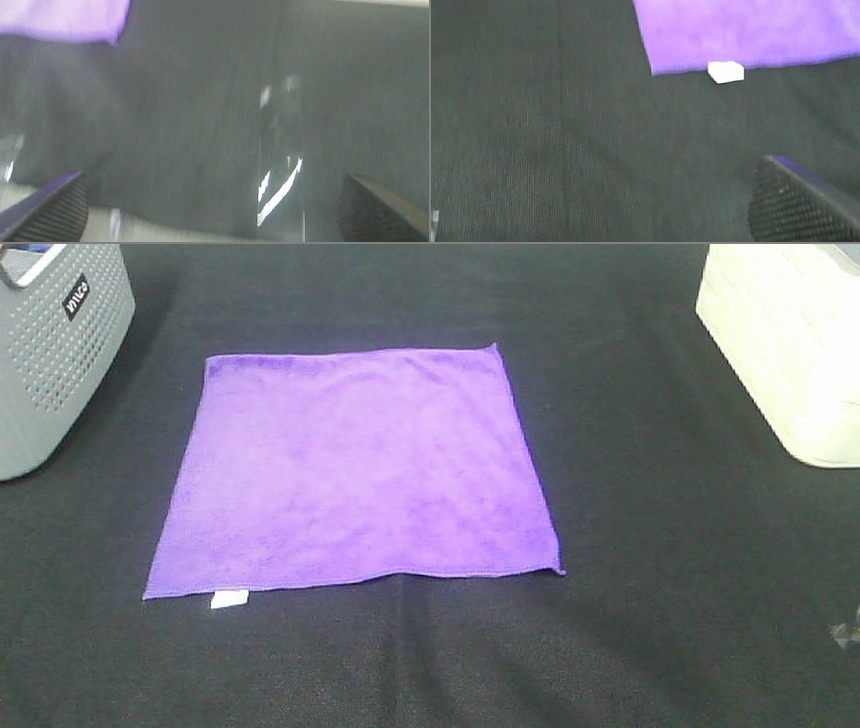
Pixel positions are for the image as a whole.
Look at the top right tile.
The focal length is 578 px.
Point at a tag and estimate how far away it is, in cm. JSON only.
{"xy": [724, 71], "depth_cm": 42.9}
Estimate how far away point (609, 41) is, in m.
0.444
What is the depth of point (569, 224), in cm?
35.2
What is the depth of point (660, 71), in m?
0.428
